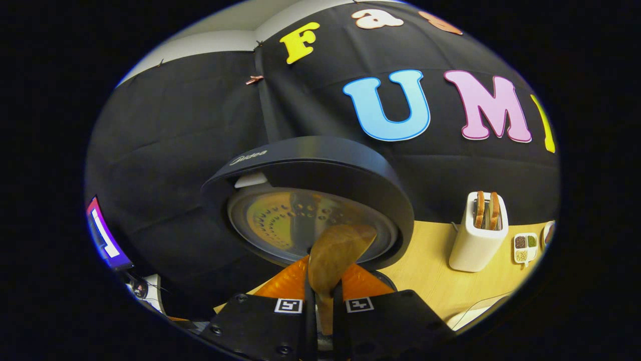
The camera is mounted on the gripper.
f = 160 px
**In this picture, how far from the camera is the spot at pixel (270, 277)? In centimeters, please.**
That's 87.6 cm.

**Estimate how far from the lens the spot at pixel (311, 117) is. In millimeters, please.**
Around 729 mm.

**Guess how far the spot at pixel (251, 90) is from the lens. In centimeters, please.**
77.2 cm or so.

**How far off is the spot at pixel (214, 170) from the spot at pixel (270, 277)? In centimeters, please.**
They're about 84.5 cm apart.

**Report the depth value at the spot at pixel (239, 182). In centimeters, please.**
Depth: 11.0 cm.

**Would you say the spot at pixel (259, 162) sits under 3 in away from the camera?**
No

